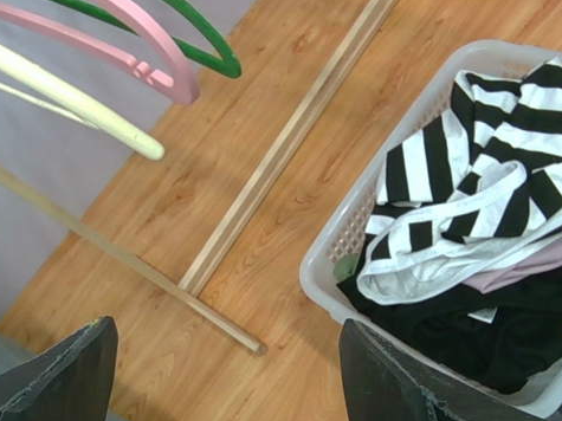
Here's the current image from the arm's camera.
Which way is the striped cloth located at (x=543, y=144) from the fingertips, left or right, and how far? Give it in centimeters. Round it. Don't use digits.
Right by twenty-six centimetres.
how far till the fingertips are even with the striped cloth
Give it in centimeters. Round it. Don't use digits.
Twenty-seven centimetres.
